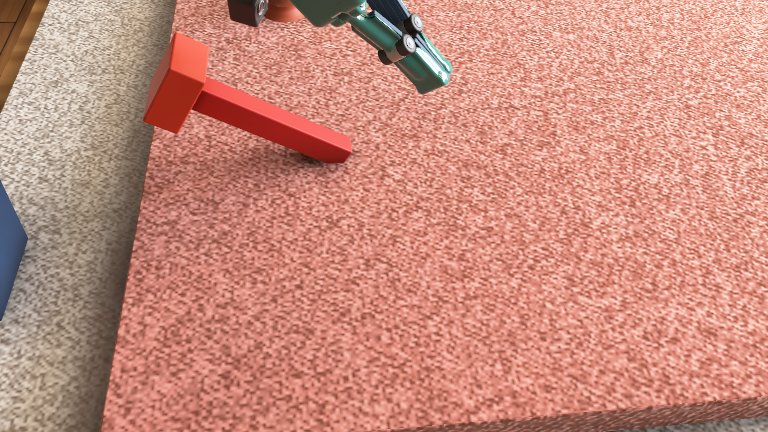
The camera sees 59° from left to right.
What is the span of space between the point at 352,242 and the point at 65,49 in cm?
47.2

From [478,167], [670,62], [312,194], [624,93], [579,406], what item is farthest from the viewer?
[670,62]

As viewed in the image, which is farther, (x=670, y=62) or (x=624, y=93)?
(x=670, y=62)

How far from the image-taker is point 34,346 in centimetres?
51.6

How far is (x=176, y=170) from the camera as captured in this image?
61.1 centimetres

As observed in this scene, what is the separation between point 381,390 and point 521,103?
0.375 metres

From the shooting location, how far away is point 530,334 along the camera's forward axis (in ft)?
1.672

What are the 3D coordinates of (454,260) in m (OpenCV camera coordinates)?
(0.058, 0.037, 0.556)

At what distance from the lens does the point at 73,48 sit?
795 mm

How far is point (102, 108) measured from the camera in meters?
0.721

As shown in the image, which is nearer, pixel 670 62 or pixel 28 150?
pixel 28 150

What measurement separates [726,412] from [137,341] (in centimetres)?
43.3

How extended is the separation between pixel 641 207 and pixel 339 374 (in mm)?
323

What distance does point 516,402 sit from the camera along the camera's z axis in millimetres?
469

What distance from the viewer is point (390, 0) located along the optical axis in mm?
495

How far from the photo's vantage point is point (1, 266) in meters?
0.534

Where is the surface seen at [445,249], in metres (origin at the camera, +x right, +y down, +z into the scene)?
(0.052, 0.028, 0.564)

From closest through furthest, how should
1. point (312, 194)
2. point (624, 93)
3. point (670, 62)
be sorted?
point (312, 194) < point (624, 93) < point (670, 62)

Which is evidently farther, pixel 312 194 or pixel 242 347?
pixel 312 194

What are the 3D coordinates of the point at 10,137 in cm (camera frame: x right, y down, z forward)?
(-37.8, -7.9, 68.0)

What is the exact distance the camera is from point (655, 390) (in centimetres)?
48.2

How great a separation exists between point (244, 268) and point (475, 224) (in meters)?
0.201

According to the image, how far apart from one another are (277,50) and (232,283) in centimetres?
33.2
